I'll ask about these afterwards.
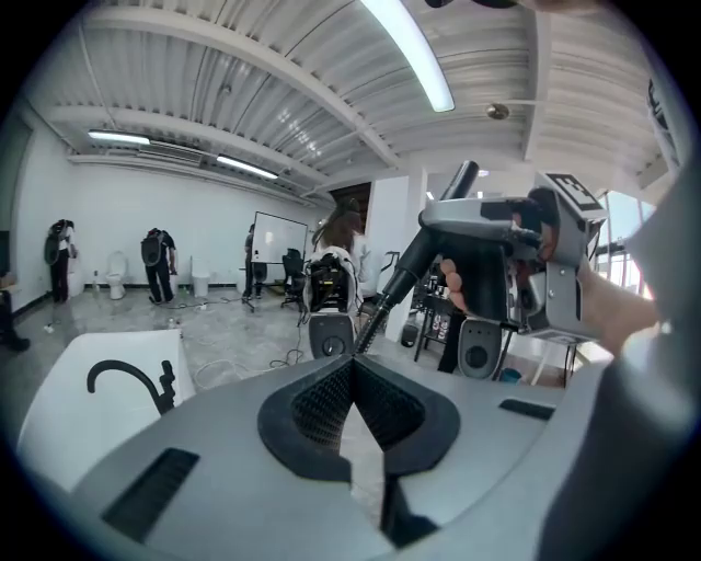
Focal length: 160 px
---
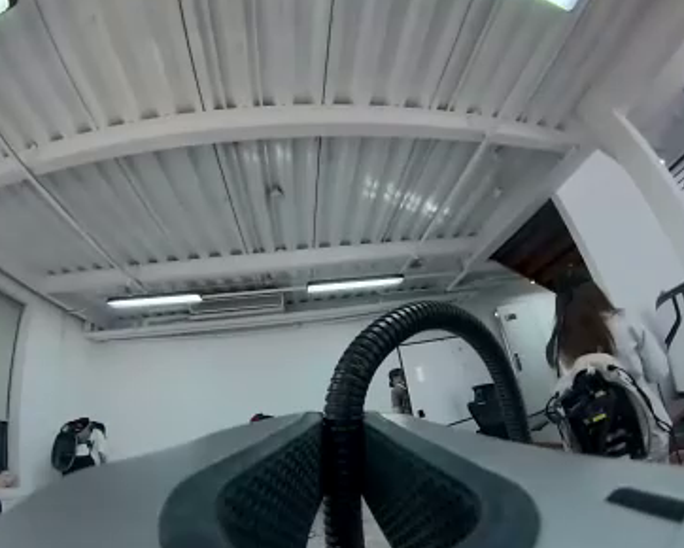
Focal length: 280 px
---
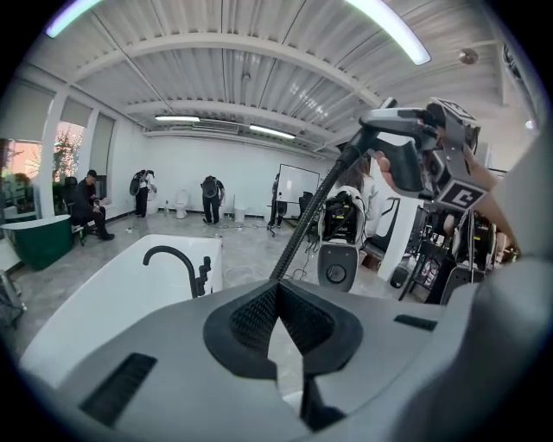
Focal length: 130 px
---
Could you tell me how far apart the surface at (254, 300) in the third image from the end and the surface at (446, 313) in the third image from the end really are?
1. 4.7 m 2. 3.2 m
2
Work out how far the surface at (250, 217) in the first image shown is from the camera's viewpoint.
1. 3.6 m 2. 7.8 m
1
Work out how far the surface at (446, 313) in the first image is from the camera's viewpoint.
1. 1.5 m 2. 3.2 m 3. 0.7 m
1
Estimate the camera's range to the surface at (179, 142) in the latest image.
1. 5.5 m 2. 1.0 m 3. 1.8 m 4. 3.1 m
4
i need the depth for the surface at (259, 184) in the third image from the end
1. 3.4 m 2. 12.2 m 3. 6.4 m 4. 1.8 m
1
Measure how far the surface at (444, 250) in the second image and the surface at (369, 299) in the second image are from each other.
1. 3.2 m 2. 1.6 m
2
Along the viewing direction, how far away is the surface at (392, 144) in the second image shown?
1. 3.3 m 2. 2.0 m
2
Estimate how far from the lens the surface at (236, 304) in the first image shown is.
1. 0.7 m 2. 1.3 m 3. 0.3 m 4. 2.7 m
4
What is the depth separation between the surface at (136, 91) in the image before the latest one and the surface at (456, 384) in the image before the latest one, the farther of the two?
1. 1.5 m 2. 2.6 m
1
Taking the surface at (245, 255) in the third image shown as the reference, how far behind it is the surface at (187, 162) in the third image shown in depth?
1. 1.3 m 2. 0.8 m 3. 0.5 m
1
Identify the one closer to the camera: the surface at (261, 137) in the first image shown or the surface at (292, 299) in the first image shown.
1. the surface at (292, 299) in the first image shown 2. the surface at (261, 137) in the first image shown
2
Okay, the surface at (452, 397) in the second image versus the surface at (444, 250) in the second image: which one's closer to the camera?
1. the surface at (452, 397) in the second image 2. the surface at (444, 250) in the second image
1
